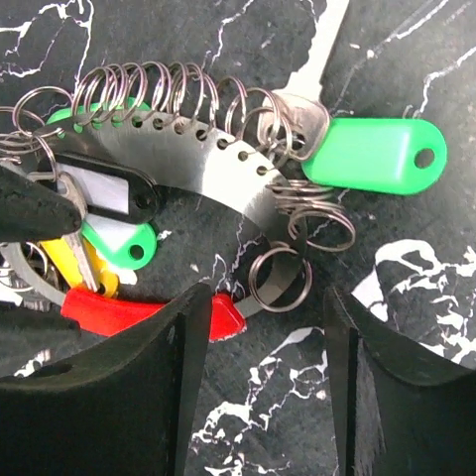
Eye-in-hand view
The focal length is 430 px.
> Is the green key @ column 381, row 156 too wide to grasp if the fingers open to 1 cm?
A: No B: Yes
B
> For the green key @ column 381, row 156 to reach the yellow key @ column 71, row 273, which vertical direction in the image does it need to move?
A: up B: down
B
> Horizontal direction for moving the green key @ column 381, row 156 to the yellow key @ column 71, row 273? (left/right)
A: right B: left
B
